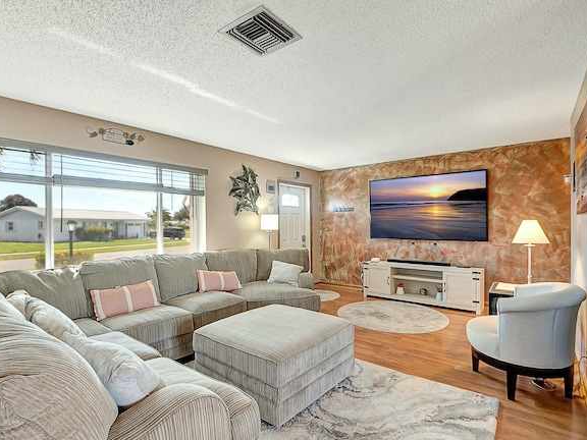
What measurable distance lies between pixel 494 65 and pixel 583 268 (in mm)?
1810

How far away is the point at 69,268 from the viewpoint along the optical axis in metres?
2.97

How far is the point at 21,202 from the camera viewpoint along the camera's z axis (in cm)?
300

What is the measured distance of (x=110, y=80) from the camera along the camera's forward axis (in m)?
2.48

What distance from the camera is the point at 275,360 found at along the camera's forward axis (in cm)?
194

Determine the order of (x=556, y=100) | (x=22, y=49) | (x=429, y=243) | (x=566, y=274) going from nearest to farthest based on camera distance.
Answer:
(x=22, y=49) < (x=556, y=100) < (x=566, y=274) < (x=429, y=243)

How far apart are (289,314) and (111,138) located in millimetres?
2722

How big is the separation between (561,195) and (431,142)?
71.0 inches

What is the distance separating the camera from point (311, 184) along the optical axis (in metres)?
6.36

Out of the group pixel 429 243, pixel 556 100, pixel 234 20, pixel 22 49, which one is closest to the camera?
pixel 234 20

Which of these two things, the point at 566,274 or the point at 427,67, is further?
the point at 566,274

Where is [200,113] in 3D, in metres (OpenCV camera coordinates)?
(-0.93, -1.06, 3.19)

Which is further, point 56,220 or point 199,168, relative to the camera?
point 199,168

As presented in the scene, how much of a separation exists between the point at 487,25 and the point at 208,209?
3.64m

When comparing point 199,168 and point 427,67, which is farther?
point 199,168

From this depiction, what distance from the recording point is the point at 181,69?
7.51 feet

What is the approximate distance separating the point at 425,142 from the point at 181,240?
11.6ft

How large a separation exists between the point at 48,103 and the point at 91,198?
38.8 inches

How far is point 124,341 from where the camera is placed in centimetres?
215

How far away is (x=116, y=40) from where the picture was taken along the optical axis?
1.92 m

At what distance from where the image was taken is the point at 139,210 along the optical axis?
12.7 feet

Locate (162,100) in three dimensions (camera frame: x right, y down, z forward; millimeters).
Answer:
(-1163, -1064, 2857)

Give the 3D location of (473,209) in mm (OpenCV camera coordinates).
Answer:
(2709, -160, 4745)
